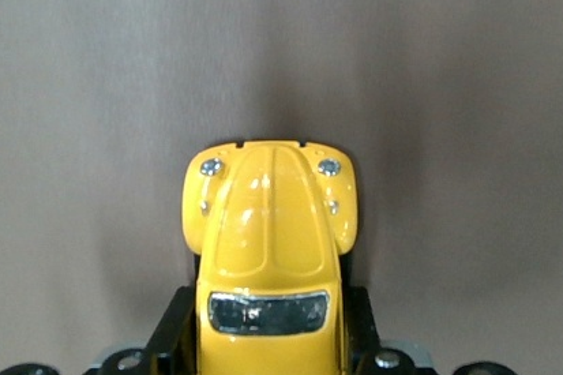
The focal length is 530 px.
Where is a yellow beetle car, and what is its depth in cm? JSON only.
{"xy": [267, 205], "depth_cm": 13.1}
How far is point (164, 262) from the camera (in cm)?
15.7
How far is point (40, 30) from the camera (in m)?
0.14
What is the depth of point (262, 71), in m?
0.15
